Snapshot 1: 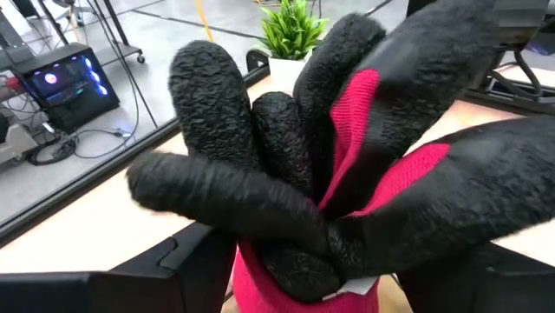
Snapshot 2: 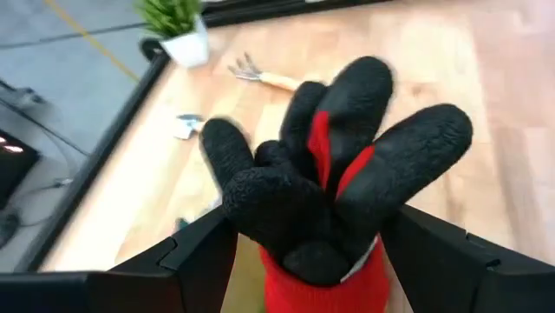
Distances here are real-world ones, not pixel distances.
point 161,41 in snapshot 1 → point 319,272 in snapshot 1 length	385 centimetres
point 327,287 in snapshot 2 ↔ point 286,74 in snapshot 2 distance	39 centimetres
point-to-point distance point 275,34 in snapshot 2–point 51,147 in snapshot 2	235 centimetres
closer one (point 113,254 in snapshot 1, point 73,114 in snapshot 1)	point 113,254 in snapshot 1
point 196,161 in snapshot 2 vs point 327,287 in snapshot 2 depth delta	30 centimetres
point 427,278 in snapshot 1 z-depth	8 centimetres
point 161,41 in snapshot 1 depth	335 centimetres
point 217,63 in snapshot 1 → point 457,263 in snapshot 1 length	7 centimetres
